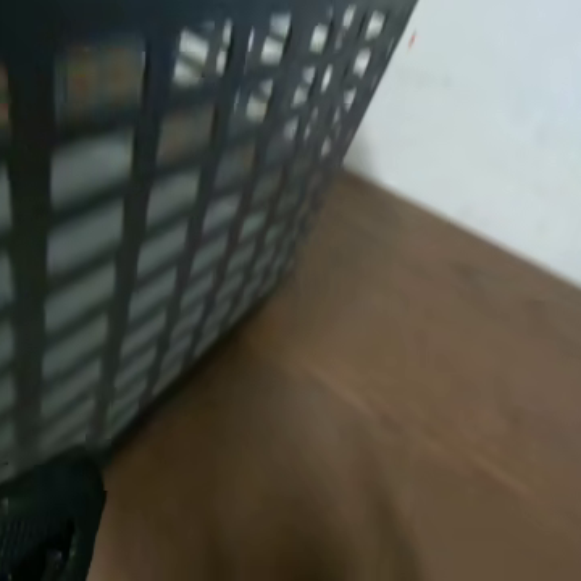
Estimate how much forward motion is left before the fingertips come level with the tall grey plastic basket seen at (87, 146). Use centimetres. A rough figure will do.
approx. 5cm
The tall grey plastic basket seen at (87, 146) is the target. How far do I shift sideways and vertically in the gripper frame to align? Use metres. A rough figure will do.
0.06m to the left, then 0.05m up
